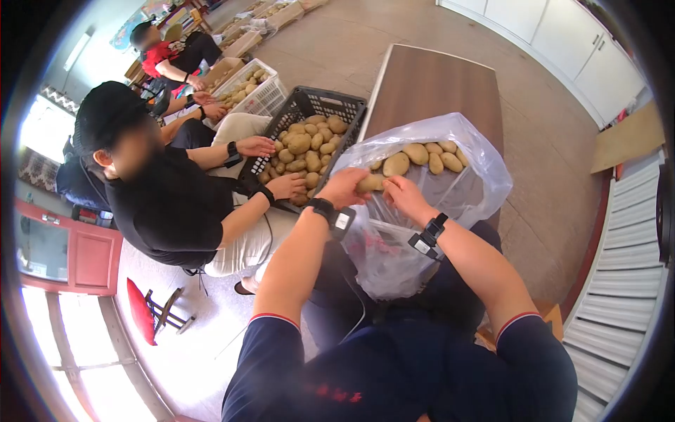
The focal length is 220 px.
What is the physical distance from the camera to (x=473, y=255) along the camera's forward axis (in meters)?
0.345

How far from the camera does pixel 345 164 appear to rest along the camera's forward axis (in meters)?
0.618

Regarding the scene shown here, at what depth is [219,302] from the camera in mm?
1057

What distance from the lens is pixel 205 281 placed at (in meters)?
1.128

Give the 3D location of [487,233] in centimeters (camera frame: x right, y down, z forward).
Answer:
(38.9, 5.1, 49.8)

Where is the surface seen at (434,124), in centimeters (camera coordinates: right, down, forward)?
(23.7, -23.8, 50.2)

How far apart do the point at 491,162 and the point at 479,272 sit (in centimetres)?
30.9

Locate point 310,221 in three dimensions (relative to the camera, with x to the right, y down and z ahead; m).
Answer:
(-0.066, 0.013, 0.419)

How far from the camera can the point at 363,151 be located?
0.594m

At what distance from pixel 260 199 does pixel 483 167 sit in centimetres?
65.2

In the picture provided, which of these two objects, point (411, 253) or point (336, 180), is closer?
point (336, 180)

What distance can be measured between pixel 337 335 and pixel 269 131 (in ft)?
2.679

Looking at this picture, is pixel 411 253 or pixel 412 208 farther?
pixel 411 253

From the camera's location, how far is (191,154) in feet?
2.110

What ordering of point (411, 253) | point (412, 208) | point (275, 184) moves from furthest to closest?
point (275, 184)
point (411, 253)
point (412, 208)

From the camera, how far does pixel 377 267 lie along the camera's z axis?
60.0cm

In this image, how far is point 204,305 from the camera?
108.5 cm

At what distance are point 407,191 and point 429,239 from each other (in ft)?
0.396

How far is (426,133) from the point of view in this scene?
50.9 cm

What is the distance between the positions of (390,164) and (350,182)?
0.238 meters

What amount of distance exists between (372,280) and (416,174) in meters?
0.368

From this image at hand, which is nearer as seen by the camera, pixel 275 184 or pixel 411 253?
pixel 411 253

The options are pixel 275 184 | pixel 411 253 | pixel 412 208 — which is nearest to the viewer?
pixel 412 208
